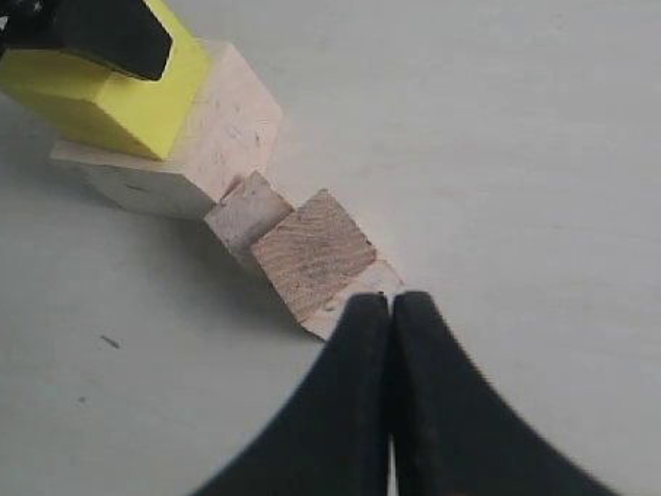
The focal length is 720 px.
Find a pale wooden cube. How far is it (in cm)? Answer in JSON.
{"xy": [229, 132], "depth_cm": 38.7}
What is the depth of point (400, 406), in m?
0.097
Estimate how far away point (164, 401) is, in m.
0.385
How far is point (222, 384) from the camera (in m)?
0.381
